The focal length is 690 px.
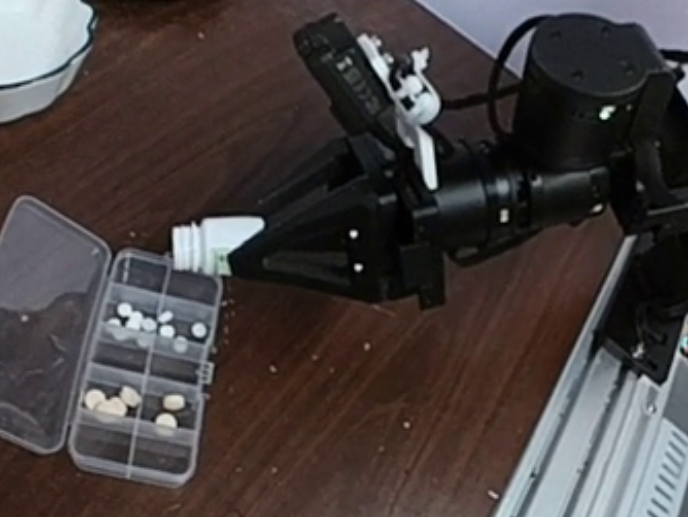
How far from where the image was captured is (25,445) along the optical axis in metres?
0.305

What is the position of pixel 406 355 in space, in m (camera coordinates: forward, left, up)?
(0.435, -0.040, -0.061)

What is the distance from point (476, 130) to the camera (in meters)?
0.600

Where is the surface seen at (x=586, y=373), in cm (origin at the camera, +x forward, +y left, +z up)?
(47.7, -17.5, -8.3)

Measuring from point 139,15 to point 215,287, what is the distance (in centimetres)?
27.2

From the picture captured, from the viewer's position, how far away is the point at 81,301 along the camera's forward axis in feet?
1.205

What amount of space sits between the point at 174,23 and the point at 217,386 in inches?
12.51

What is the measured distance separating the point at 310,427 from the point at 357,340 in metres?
0.069

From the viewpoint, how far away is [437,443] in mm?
405

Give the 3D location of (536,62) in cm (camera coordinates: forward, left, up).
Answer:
(29.3, -8.3, 8.8)

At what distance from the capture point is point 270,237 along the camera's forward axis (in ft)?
1.118

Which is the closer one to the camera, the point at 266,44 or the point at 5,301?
the point at 5,301

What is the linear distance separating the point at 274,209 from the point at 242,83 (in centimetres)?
20.1

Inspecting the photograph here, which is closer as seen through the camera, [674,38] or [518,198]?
[518,198]

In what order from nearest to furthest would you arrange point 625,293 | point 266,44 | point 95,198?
point 95,198
point 625,293
point 266,44

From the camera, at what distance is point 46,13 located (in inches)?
18.67

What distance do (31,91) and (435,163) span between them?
0.262m

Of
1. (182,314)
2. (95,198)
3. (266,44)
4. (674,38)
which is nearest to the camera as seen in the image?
(182,314)

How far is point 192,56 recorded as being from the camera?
52.7 centimetres

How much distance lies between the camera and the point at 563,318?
1.648ft

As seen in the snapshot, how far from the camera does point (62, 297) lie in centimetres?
36.0

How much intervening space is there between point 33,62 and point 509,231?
13.98 inches

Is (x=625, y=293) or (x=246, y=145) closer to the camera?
(x=246, y=145)
